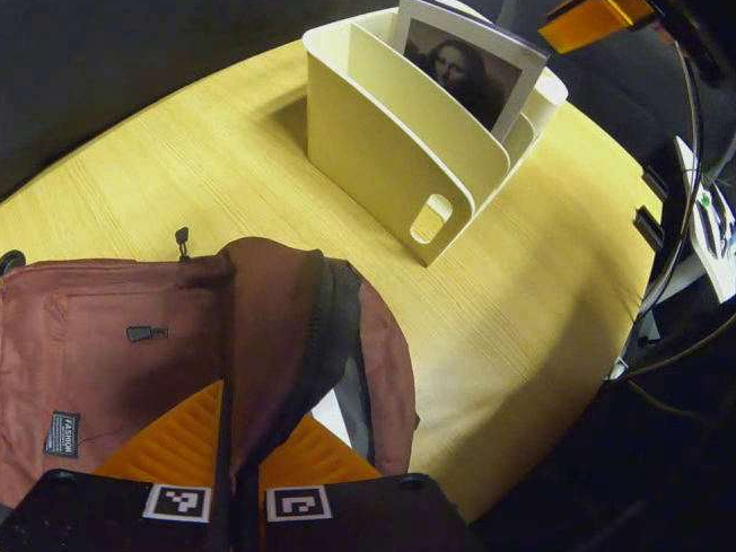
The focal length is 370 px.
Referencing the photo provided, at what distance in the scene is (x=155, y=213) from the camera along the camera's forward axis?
1.209 feet

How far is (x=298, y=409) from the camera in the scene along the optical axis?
115mm

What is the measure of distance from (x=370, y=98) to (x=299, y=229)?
187 millimetres

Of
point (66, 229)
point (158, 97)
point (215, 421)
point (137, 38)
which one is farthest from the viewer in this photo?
point (158, 97)

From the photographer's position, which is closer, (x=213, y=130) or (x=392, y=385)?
(x=392, y=385)

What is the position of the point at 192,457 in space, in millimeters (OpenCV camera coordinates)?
(-43, 60, 82)

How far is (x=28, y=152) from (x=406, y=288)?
1.704ft

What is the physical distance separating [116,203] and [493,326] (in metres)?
0.494

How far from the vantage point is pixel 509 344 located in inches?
16.10

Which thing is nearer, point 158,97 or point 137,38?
point 137,38

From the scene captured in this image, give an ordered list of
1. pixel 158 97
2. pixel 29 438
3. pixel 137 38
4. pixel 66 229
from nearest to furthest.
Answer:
pixel 29 438, pixel 137 38, pixel 66 229, pixel 158 97

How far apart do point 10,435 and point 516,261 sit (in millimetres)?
590

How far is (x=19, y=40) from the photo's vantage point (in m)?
0.148

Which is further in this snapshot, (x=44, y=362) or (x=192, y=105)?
(x=192, y=105)

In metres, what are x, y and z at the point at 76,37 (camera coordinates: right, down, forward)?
(-0.272, -0.292, 0.204)

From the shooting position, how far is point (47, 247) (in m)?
0.317

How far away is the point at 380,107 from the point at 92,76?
0.341m

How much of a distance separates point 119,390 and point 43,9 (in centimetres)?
43.2

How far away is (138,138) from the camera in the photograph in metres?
0.402

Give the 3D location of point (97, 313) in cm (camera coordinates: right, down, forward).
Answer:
(-23.3, 4.3, 25.2)

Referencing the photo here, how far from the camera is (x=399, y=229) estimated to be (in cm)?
41.0

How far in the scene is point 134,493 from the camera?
0.055 metres

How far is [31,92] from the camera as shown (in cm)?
21.4
